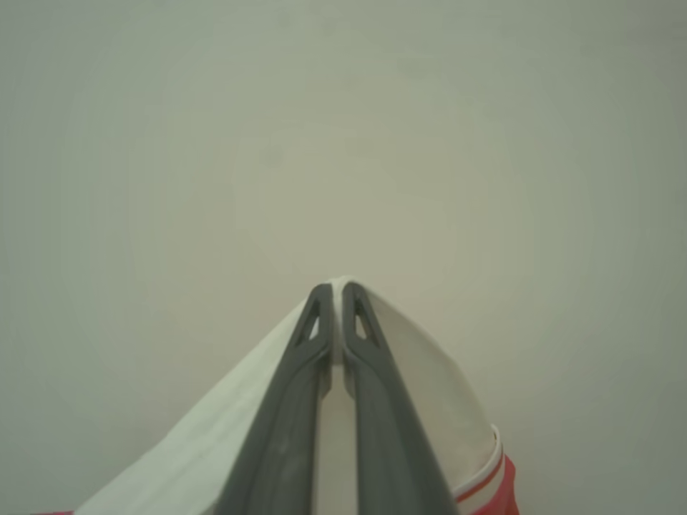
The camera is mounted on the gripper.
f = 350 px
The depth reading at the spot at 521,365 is two hundred thirty-seven millimetres.
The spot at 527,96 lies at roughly two hundred thirty-two millimetres from the camera.
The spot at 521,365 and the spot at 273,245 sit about two hundred three millimetres from each other.
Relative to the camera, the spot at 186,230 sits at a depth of three hundred thirty-one millimetres.
